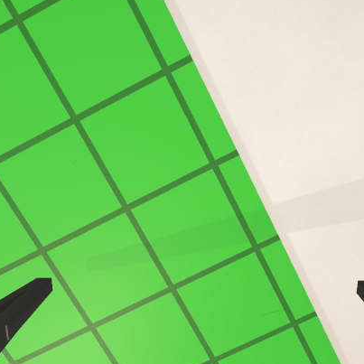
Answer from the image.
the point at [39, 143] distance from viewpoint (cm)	9.7
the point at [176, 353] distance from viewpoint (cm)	10.9
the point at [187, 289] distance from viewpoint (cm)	10.4
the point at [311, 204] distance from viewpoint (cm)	9.8
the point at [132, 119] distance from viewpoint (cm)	9.5
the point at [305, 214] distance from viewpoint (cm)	9.9
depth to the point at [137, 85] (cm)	9.3
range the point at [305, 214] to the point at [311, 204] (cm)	0.4
